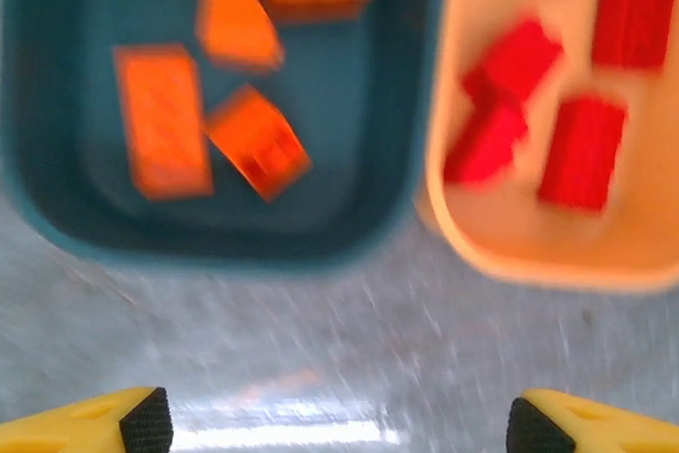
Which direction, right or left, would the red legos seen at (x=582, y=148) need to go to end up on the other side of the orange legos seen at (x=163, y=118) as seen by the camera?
left
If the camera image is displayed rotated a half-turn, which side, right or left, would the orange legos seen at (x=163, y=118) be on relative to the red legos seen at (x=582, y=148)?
right
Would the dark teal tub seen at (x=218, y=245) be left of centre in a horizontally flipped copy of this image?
no
